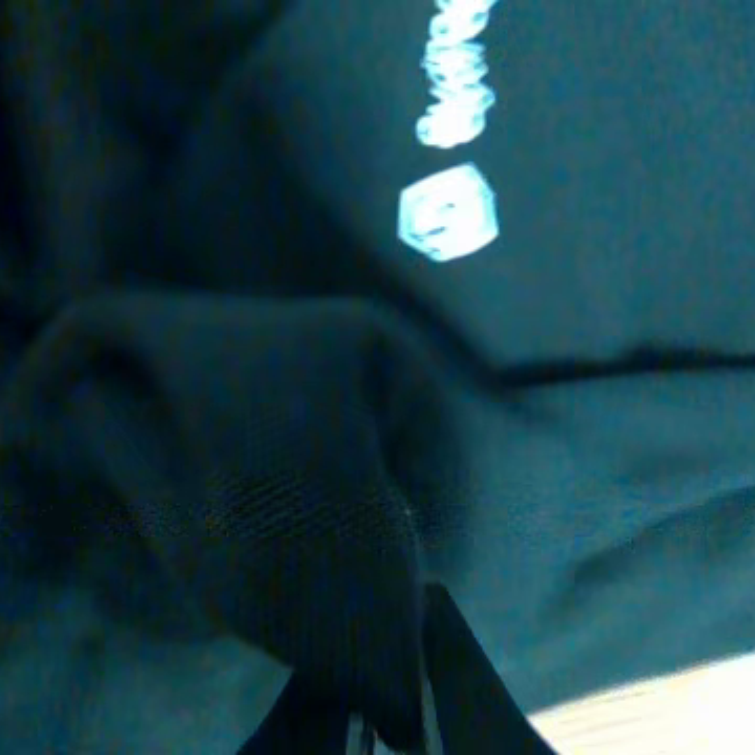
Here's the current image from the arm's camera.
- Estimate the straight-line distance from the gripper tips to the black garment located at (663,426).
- About 14.0 cm.
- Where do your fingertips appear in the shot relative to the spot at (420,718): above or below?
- Above.
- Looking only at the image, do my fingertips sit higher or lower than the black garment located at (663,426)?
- Lower.
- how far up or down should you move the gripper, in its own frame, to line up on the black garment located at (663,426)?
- 3.1 cm down.
